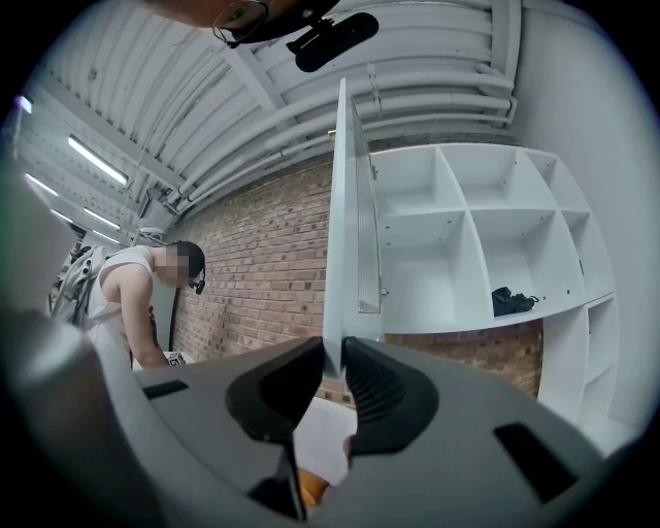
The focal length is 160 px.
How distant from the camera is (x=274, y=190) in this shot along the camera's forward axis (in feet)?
3.959

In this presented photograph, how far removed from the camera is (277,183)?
4.043 feet

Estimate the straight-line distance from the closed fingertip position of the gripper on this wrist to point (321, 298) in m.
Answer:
0.665

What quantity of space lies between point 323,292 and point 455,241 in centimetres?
60.5

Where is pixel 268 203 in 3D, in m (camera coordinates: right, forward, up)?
(-0.516, 1.167, 0.481)

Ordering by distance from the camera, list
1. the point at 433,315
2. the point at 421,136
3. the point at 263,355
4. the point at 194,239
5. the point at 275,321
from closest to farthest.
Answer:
the point at 263,355 → the point at 433,315 → the point at 275,321 → the point at 421,136 → the point at 194,239

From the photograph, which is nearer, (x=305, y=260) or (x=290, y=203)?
(x=305, y=260)

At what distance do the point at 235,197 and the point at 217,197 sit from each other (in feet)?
1.749

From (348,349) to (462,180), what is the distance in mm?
895

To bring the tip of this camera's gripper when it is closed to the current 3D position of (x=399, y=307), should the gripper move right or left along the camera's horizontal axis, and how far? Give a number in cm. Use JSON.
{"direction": "right", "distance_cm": 26.3}

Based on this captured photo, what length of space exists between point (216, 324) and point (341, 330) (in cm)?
130.1

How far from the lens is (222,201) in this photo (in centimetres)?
155.4

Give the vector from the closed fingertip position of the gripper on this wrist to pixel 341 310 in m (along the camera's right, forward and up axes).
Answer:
(0.014, 0.004, 0.018)

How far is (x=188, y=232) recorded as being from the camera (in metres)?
1.721

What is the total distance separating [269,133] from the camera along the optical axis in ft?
3.900

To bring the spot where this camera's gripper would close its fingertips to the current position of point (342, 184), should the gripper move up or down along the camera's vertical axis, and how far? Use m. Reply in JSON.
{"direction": "up", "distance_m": 0.126}

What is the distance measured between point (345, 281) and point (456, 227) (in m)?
0.519

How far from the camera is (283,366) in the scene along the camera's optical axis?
0.217ft

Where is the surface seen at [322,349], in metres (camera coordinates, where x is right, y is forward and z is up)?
(-0.007, 0.103, -0.062)

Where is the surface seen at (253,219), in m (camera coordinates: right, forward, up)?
(-0.649, 1.173, 0.359)

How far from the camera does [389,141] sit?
3.179ft

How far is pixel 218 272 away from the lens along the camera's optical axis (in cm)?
113.4

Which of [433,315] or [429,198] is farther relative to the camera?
[429,198]

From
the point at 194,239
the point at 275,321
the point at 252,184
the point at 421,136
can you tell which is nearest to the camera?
the point at 275,321

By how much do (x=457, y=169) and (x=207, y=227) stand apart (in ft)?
7.233

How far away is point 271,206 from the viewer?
1.141 metres

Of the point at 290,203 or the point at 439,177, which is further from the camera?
the point at 290,203
